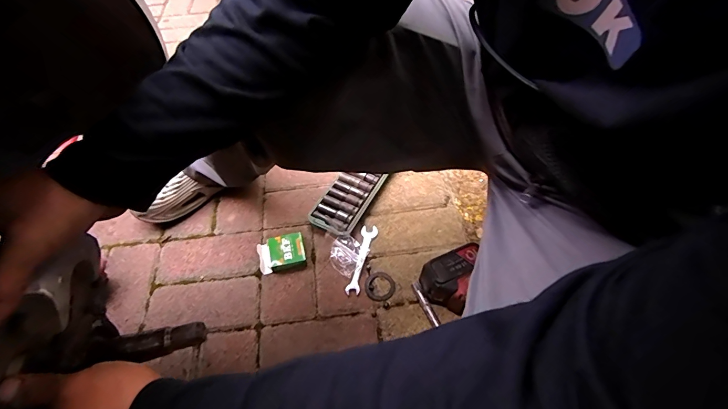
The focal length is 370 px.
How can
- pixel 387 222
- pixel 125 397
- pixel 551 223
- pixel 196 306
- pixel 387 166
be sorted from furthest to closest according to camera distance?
pixel 387 222, pixel 196 306, pixel 387 166, pixel 551 223, pixel 125 397

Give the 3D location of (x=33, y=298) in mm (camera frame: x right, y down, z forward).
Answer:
(-240, 68, 268)

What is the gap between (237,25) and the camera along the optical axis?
0.287m

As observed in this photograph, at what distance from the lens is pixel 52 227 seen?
25.6 cm

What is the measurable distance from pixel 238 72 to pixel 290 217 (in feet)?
1.641

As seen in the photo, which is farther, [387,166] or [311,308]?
[311,308]

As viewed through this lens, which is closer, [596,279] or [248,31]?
[596,279]

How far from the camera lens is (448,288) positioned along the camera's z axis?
60.1cm

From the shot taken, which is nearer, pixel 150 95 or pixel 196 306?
pixel 150 95

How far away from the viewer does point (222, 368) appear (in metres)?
0.596

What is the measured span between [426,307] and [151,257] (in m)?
0.531

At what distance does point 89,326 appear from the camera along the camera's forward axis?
1.133ft

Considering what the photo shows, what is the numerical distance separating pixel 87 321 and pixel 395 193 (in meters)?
0.583

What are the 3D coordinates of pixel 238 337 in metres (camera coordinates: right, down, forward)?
(-0.210, 0.223, 0.624)

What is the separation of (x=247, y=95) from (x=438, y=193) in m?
0.568

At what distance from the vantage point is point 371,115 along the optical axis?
44.4cm

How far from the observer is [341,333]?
62.6 cm

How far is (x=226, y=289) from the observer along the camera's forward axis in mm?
676

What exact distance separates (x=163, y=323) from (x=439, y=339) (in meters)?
0.557

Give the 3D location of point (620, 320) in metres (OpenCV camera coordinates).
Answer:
(0.120, 0.054, 0.177)

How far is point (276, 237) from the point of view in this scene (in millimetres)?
721

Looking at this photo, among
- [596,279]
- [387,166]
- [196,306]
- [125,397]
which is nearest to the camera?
[596,279]

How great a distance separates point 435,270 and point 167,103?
0.464 meters
